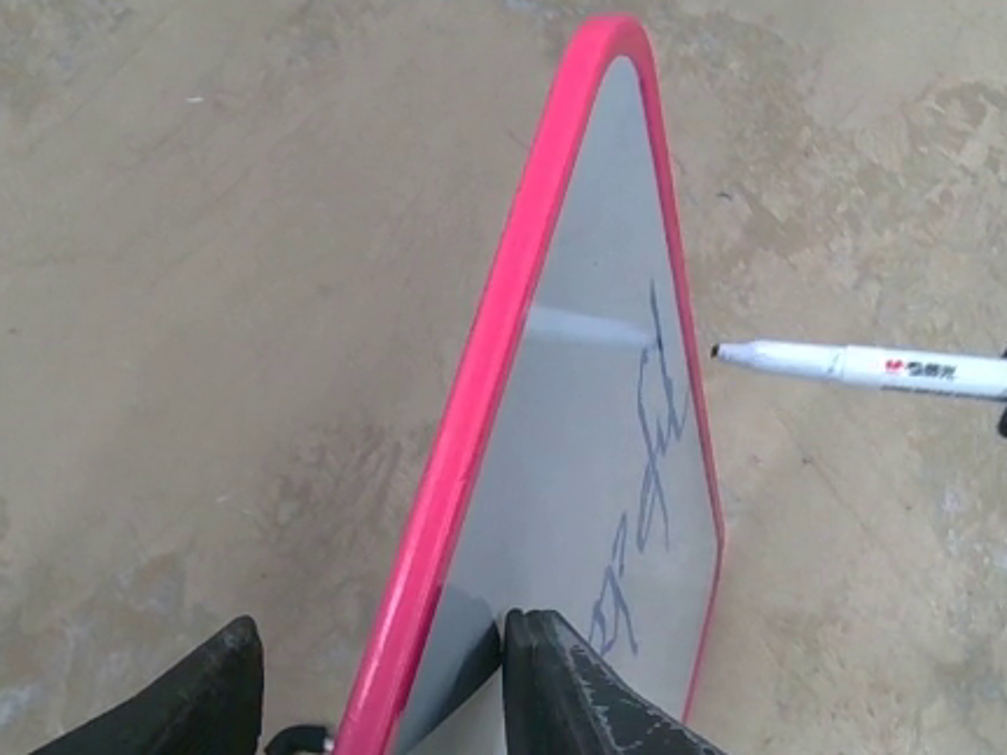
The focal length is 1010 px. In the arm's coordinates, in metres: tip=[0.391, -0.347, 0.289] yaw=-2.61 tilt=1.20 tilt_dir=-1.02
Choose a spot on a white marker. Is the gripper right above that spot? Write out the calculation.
White marker: pixel (963, 375)
Where the gripper would land: (398, 629)
Gap right in the image ~ 0.122 m
Gap up in the image ~ 0.070 m
Image right, in the arm's axes = (cos(yaw), sin(yaw)) = (cos(-2.61), sin(-2.61)) = (-0.862, -0.507)
Image up, in the arm's axes = (-sin(yaw), cos(yaw)) = (0.507, -0.862)
Move = gap right * image right + gap up * image up = 0.122 * (-0.862, -0.507) + 0.070 * (0.507, -0.862) = (-0.070, -0.122) m
Target = tip + move = (0.391, -0.347) + (-0.070, -0.122) = (0.321, -0.469) m
Distance to move = sqrt((-0.070)**2 + (-0.122)**2) = 0.141 m
Lined up (within 0.02 m)? 0.141 >= 0.02, so no
